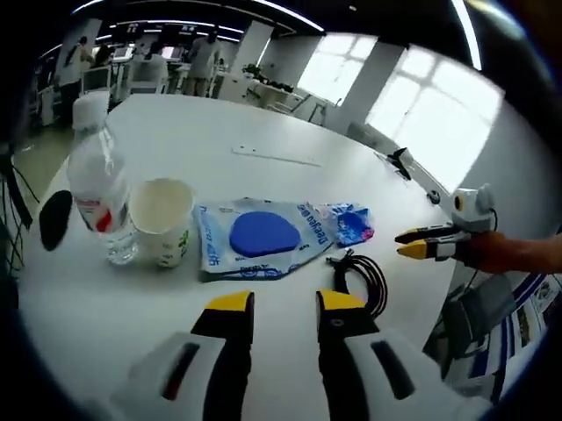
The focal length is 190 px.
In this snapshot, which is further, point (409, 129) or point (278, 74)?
point (278, 74)

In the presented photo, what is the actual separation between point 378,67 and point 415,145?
154.8cm

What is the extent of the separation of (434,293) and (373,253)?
0.245 metres

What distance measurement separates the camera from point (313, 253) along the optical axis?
0.277 meters

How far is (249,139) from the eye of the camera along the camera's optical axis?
0.529 m

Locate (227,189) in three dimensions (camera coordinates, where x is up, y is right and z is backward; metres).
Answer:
(0.038, -0.105, -0.323)

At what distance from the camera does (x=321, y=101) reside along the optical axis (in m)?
3.317

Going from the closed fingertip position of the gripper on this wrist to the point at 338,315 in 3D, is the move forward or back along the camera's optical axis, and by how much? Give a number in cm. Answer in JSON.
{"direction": "back", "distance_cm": 4.8}

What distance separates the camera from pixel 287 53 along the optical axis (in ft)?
13.507

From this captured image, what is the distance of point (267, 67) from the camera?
16.359ft

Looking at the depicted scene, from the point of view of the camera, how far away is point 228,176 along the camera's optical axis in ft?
1.152

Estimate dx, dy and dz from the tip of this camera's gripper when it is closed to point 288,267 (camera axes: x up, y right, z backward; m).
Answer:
(-0.027, 0.006, -0.116)

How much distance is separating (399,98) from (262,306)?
309.7 cm

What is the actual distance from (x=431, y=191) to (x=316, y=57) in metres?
4.122

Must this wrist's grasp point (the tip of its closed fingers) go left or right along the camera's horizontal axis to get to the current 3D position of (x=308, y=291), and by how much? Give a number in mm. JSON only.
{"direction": "right", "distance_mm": 34}

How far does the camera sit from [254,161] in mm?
433

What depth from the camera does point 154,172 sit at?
0.274m

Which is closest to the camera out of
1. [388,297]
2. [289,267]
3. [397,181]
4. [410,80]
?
[289,267]

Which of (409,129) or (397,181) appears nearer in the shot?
(397,181)

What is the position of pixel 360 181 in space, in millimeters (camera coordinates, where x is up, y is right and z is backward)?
(106, 280, -650)

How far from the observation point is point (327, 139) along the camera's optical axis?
3.052ft

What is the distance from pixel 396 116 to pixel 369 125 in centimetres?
49.9

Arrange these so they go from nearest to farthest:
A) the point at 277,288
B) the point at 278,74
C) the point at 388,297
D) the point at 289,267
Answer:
the point at 277,288 → the point at 289,267 → the point at 388,297 → the point at 278,74

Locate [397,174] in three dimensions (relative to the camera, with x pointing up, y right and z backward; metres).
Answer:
(0.268, 0.850, -1.209)

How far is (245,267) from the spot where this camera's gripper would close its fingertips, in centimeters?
10.2

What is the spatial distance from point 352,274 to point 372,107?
3.043 m

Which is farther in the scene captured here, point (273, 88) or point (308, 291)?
point (273, 88)
